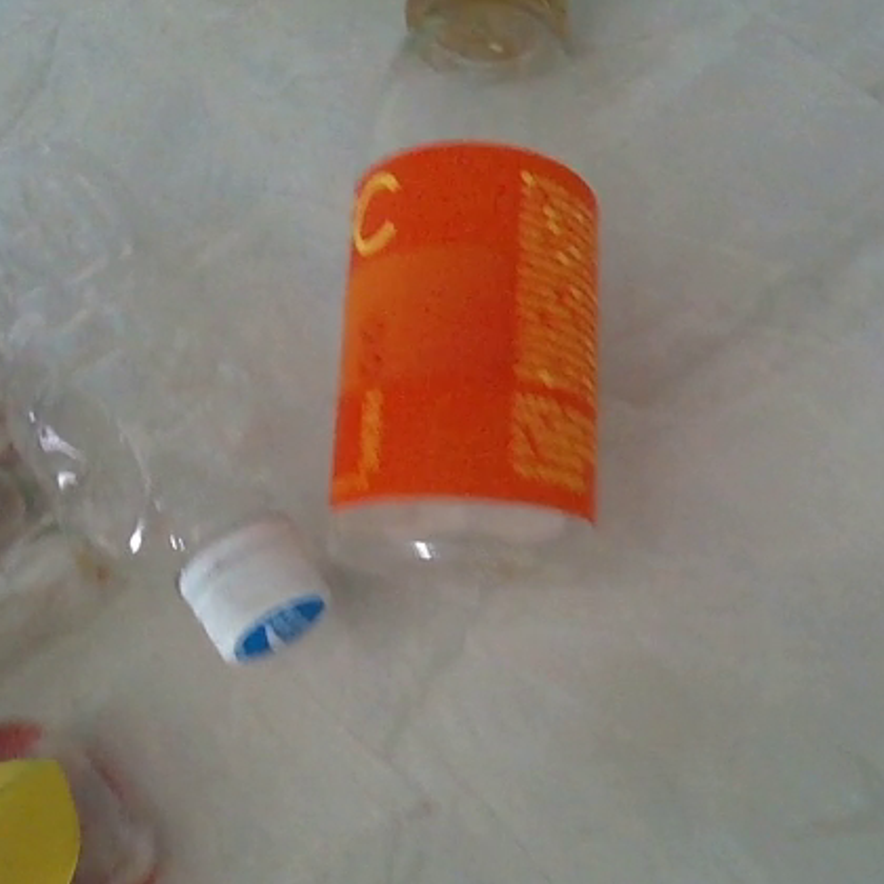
Query: Is the lateral offset of the orange-labelled bottle from the gripper's approach axis more than 10 millimeters?
Result: Yes.
Query: Is the blue cap located at (253, 605) to the left or right of the gripper in the image?
Result: left
Query: Is the orange-labelled bottle down or up from the blue cap located at (253, 605), going by the image?
Result: up
